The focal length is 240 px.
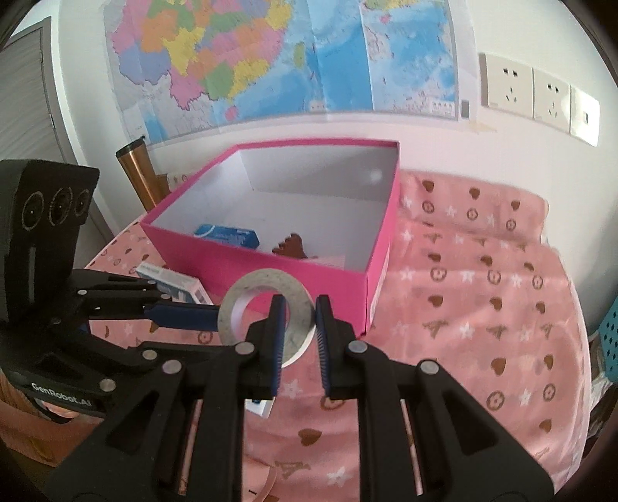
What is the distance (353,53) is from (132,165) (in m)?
0.518

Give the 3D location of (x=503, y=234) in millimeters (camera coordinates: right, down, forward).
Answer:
(329, -13, 279)

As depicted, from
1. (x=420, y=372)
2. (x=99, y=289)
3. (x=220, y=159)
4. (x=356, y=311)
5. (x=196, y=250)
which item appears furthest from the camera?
(x=220, y=159)

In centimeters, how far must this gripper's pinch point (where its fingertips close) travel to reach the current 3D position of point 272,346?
5.1

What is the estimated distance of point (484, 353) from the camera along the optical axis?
15.9 centimetres

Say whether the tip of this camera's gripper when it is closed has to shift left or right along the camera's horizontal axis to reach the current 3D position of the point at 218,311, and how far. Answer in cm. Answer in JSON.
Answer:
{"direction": "left", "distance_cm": 5.3}

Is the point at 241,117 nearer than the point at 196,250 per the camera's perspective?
No

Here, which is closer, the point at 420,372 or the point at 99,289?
the point at 420,372

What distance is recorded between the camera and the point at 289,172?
40.6 centimetres

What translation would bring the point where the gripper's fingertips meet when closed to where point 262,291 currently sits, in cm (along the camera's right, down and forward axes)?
(-2.3, -0.7, 0.9)

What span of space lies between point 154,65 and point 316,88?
0.440 meters

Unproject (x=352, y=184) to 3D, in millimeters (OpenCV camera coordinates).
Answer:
(85, -94, 369)

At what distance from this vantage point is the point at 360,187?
366 mm

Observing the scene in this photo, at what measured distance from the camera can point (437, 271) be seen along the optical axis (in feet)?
0.801

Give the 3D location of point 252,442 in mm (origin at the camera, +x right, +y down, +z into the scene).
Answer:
(-40, 170, 145)

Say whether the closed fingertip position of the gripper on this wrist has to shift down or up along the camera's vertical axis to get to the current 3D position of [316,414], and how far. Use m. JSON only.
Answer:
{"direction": "down", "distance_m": 0.109}

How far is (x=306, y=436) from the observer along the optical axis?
0.147 metres

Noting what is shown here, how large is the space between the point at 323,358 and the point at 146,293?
4.91 inches

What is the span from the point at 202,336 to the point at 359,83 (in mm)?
400

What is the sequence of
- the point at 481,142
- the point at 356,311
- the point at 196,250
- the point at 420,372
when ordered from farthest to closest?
the point at 481,142, the point at 196,250, the point at 356,311, the point at 420,372

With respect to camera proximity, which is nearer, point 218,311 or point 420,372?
point 420,372

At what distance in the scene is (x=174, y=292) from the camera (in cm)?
23.2

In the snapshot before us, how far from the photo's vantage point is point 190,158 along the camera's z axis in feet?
1.770

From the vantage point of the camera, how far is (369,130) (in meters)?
0.333

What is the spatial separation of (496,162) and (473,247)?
14.6 centimetres

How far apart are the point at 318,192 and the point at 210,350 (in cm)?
34.8

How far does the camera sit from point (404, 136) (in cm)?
31.4
